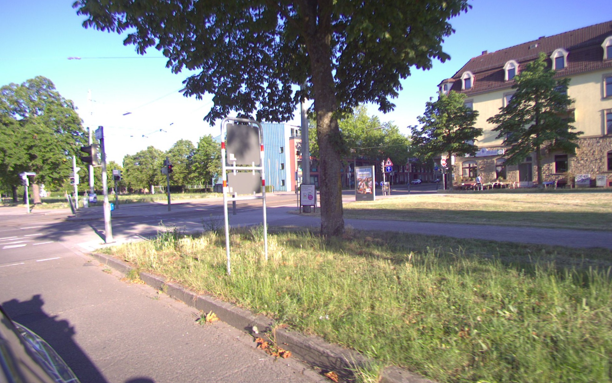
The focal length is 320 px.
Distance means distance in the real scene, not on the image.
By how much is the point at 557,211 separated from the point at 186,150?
6157 cm

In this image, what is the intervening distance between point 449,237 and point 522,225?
265 cm

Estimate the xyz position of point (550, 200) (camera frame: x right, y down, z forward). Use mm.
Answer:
(12383, 438, 16536)

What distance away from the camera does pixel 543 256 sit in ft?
17.0

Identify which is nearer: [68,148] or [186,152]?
[68,148]

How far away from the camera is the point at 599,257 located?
4986 mm

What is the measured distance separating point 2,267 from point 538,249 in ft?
35.4

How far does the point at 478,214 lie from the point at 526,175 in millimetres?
30804

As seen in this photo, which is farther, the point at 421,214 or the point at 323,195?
the point at 421,214

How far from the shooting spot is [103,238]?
34.4 feet

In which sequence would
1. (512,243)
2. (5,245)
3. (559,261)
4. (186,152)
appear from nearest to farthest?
(559,261) < (512,243) < (5,245) < (186,152)

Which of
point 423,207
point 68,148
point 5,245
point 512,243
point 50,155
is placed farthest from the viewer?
point 68,148

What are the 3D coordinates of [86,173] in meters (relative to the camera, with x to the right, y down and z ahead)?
(-24.13, -1.89, 35.06)

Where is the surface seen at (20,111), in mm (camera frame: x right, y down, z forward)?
(-31448, -8563, 34941)

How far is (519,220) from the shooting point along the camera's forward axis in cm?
977

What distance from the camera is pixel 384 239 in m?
7.17

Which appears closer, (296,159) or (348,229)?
(348,229)

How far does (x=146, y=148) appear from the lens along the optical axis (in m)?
74.0

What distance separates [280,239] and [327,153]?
2.18 metres

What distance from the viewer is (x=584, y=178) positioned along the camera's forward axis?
3257 cm

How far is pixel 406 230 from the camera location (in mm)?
8408

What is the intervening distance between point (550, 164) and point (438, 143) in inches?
590

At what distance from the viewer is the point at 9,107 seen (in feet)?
105
